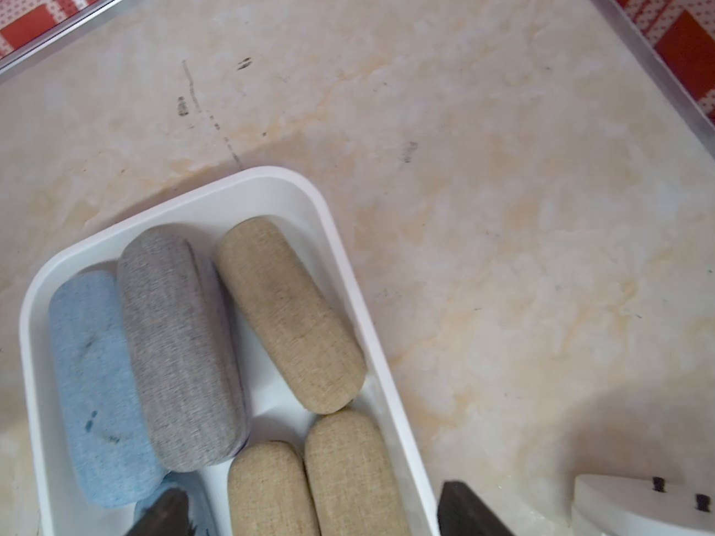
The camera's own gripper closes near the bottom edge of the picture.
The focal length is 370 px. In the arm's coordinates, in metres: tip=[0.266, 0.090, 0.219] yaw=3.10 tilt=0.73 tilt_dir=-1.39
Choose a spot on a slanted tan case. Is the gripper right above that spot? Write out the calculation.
Slanted tan case: at (288, 320)
Where the gripper would land: (359, 448)
Offset right in the picture ≈ -0.053 m
Offset up in the picture ≈ 0.088 m
Picture right, in the arm's axes = (cos(yaw), sin(yaw)) = (cos(3.10), sin(3.10)) = (-0.999, 0.042)
Picture up, in the arm's axes = (-sin(yaw), cos(yaw)) = (-0.042, -0.999)
Move = offset right · picture right + offset up · picture up = -0.053 · (-0.999, 0.042) + 0.088 · (-0.042, -0.999) = (0.049, -0.090) m
Goal = tip + move = (0.266, 0.090) + (0.049, -0.090) = (0.315, 0.000) m
Distance to move = √(0.049² + (-0.090)²) = 0.102 m
Lined up (within 0.02 m)? 0.102 ≥ 0.02, so no
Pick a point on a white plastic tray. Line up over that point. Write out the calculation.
White plastic tray: at (181, 203)
Where the gripper would land: (359, 448)
Offset right in the picture ≈ -0.127 m
Offset up in the picture ≈ 0.166 m
Picture right, in the arm's axes = (cos(yaw), sin(yaw)) = (cos(3.10), sin(3.10)) = (-0.999, 0.042)
Picture up, in the arm's axes = (-sin(yaw), cos(yaw)) = (-0.042, -0.999)
Move = offset right · picture right + offset up · picture up = -0.127 · (-0.999, 0.042) + 0.166 · (-0.042, -0.999) = (0.120, -0.171) m
Goal = tip + move = (0.266, 0.090) + (0.120, -0.171) = (0.386, -0.081) m
Distance to move = √(0.120² + (-0.171)²) = 0.209 m
Already lined up (within 0.02 m)? 0.209 ≥ 0.02, so no
